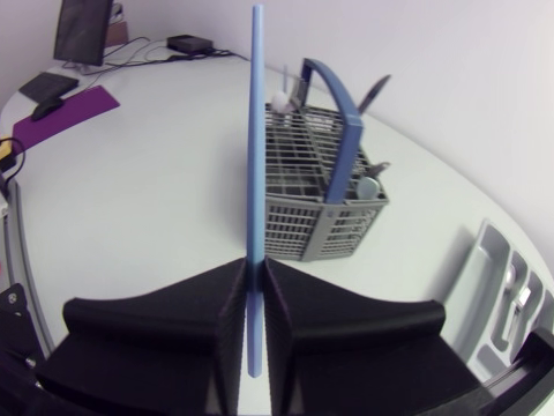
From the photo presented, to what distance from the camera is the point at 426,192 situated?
1.667ft

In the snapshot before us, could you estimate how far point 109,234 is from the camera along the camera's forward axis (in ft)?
1.077

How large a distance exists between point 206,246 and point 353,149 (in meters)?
0.232

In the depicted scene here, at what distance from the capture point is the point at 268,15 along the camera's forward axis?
76.1cm

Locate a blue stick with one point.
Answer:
[254, 138]

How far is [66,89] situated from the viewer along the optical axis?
62.8cm

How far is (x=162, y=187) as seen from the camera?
0.408 meters

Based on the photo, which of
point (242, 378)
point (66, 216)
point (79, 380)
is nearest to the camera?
point (79, 380)

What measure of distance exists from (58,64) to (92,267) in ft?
4.651

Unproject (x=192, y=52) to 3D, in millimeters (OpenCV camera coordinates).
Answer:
(-349, -653, 923)

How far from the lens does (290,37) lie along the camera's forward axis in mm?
764

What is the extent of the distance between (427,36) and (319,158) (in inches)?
20.97

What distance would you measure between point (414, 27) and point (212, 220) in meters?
0.673

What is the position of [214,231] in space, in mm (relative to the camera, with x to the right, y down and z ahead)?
(-89, 34, 367)

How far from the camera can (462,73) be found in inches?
18.64

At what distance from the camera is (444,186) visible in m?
0.536

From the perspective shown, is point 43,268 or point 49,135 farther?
point 49,135

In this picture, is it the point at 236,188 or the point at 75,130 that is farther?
the point at 75,130
